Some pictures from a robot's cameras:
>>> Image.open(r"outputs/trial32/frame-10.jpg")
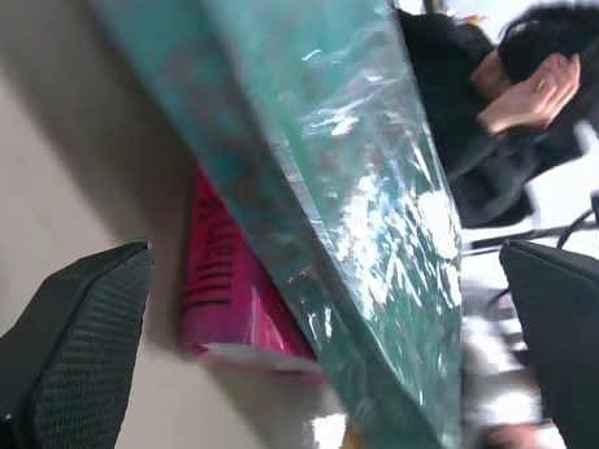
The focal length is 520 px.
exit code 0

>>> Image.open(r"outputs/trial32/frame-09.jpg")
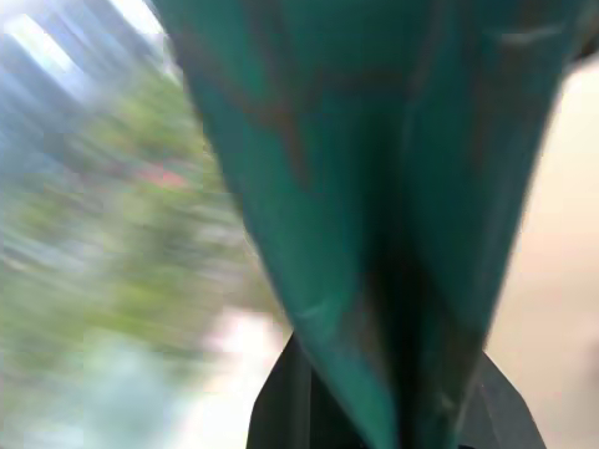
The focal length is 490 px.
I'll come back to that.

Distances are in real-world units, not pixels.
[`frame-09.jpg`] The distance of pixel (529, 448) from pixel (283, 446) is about 32mm.
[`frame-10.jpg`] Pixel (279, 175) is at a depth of 106mm.
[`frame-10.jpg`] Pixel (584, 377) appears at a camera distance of 77mm.
